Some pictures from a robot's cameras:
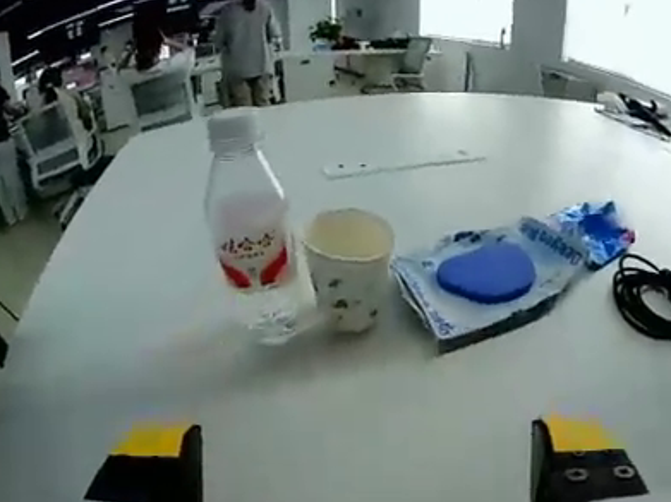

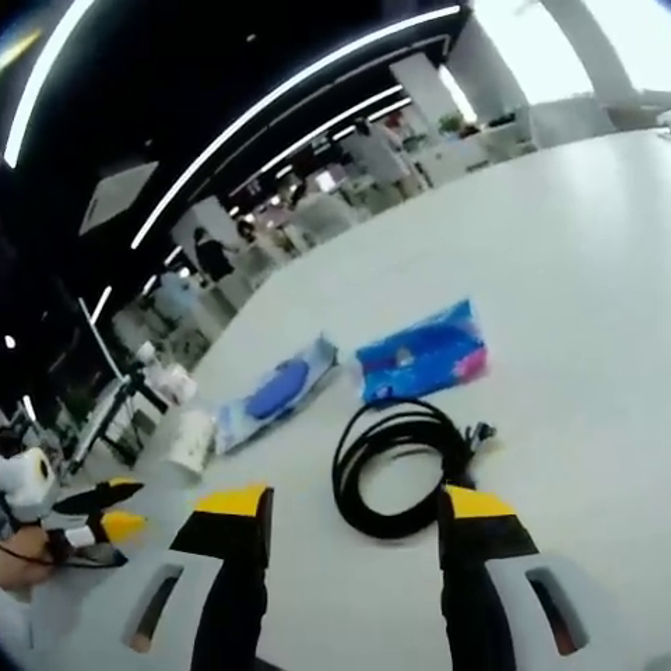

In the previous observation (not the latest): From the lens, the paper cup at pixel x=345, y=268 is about 24 centimeters away.
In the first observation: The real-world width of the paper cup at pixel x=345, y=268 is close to 5 centimeters.
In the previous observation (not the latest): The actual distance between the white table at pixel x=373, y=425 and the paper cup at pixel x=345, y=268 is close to 11 centimeters.
